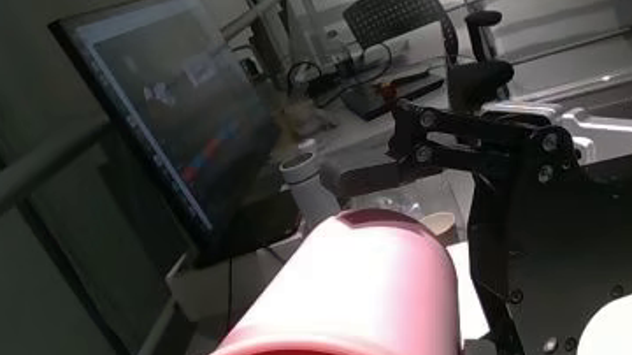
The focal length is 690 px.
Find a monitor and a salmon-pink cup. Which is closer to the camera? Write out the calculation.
Monitor: at (162, 69), depth ~ 110.6 cm
Salmon-pink cup: at (351, 333), depth ~ 13.3 cm
Comparison: 13.3 < 110.6
Closer: salmon-pink cup
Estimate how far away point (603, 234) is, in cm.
23.7
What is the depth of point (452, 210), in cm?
112.9
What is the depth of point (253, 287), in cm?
118.0
